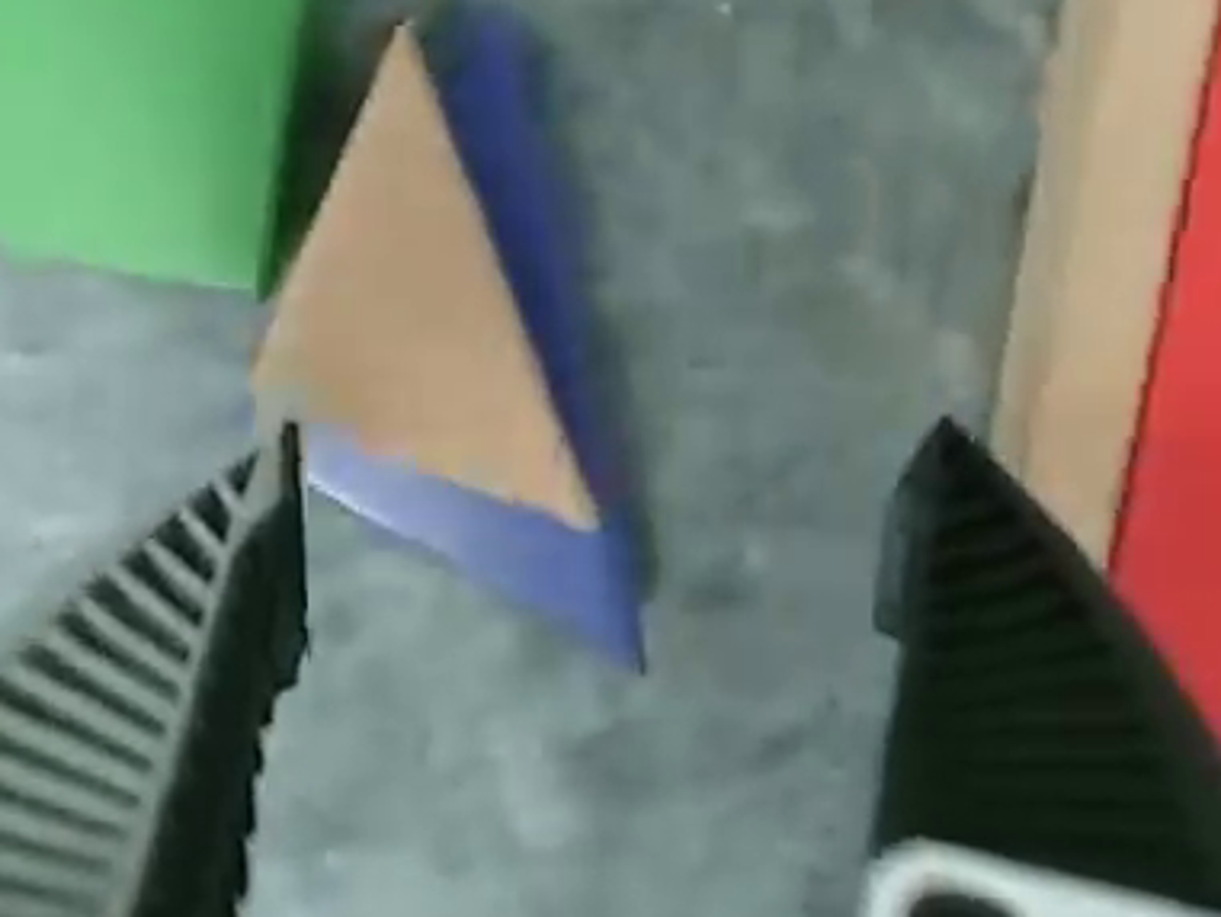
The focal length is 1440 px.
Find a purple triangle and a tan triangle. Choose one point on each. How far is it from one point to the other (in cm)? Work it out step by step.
Purple triangle: at (549, 569), depth ≈ 14.7 cm
Tan triangle: at (392, 344), depth ≈ 13.4 cm
Gap across the image ≈ 2.8 cm
Depth gap = 14.7 - 13.4 = 1.3 cm
Total distance = √(gap across the image² + depth gap²) = √(2.8² + 1.3²) = 3.1 cm
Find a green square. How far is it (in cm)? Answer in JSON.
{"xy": [94, 56], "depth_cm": 13.5}
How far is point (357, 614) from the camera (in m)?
0.154
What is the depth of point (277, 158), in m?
0.138
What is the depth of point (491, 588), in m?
0.152
